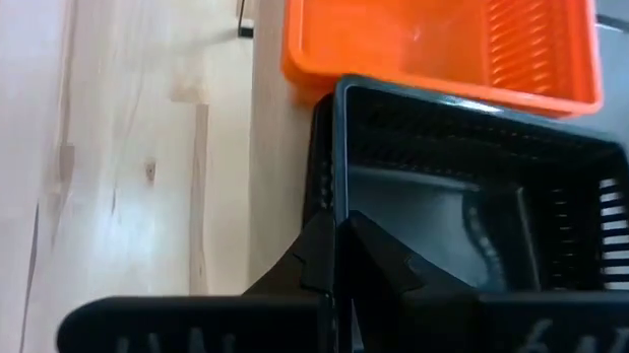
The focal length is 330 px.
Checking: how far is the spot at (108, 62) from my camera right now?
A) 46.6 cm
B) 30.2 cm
B
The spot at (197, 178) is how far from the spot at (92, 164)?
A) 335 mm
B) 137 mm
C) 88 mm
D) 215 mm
C
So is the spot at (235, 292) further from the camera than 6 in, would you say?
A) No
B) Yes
B
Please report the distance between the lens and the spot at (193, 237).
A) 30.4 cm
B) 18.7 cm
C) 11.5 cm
A
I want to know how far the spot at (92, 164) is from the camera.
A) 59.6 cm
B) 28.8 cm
B
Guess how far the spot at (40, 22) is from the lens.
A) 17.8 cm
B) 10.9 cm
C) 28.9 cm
C
